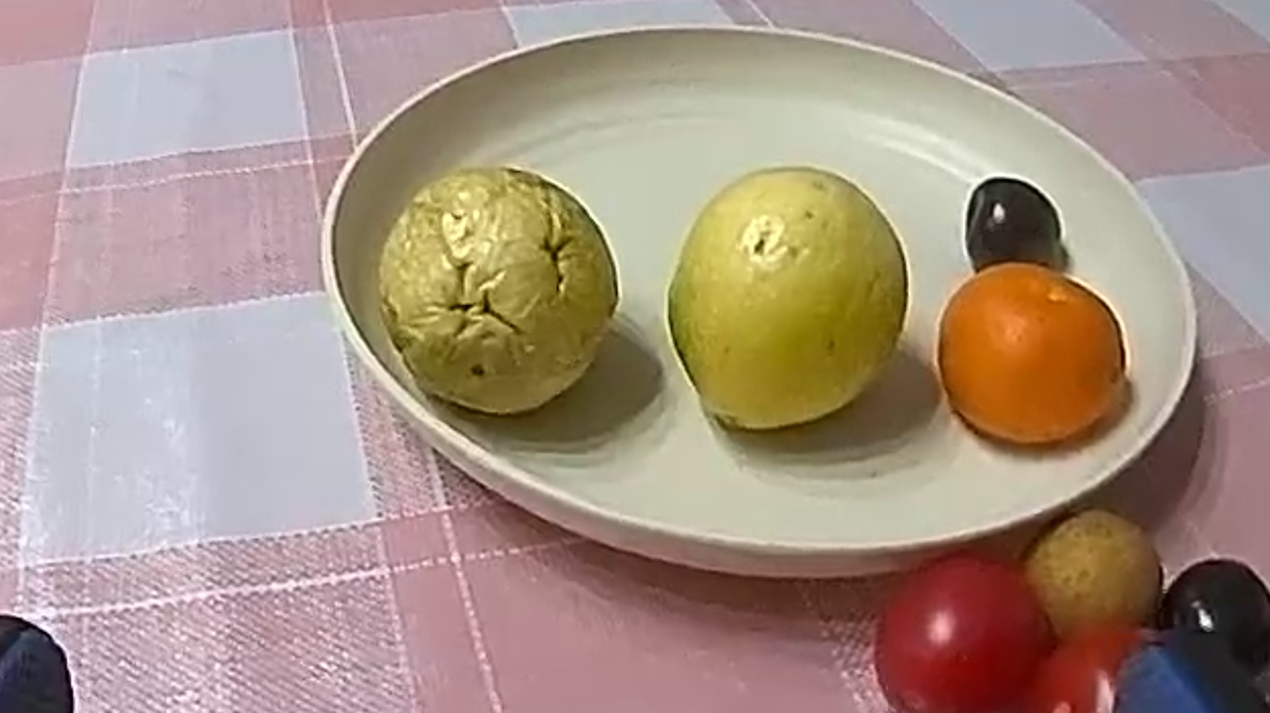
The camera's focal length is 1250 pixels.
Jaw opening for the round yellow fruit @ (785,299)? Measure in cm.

approx. 4.7 centimetres

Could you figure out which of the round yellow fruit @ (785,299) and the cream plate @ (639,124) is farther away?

the cream plate

